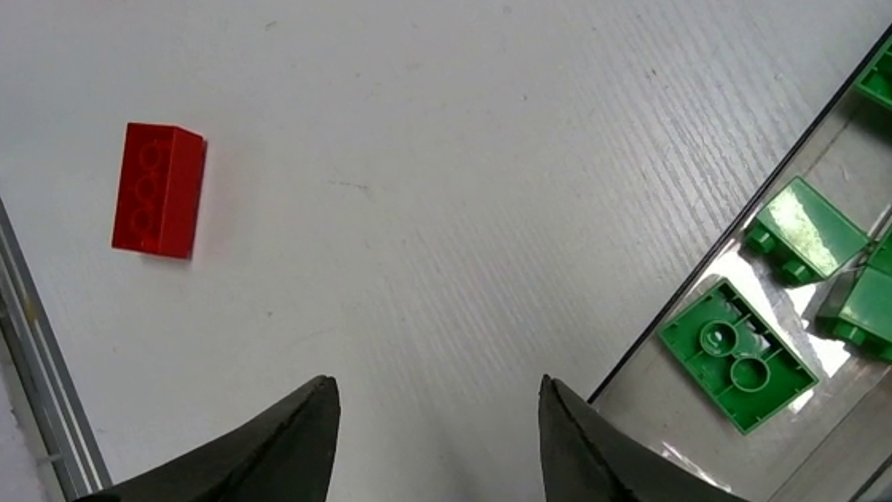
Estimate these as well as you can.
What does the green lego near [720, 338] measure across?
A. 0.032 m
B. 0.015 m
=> A.
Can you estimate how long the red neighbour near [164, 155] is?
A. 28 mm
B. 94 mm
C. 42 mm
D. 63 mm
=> D.
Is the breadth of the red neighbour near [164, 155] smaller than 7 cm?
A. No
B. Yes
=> B.
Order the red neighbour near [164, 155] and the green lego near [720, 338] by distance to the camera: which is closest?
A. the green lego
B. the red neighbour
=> A.
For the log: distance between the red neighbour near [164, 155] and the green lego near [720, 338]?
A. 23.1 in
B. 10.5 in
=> B.
